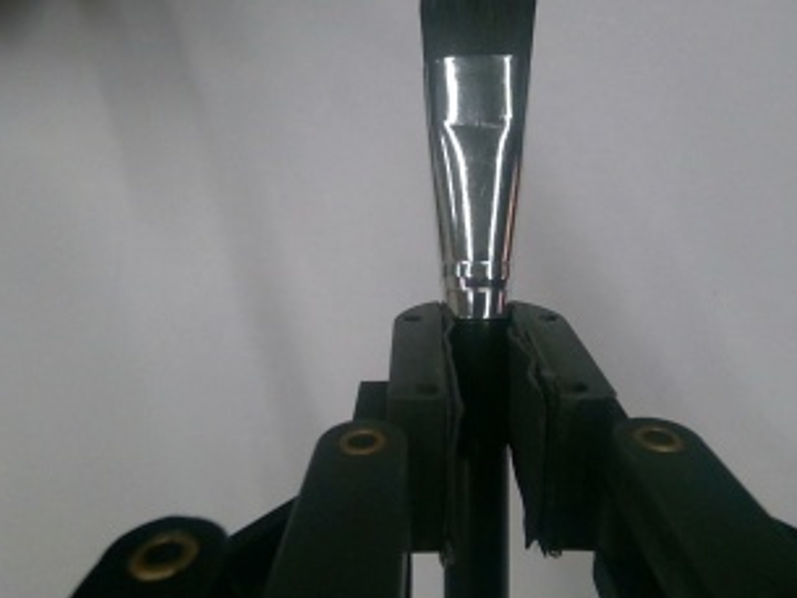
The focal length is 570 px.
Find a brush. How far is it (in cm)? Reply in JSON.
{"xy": [474, 197], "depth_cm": 8.3}
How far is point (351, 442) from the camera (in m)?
0.07
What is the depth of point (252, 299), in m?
0.22
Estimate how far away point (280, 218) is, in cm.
23.2
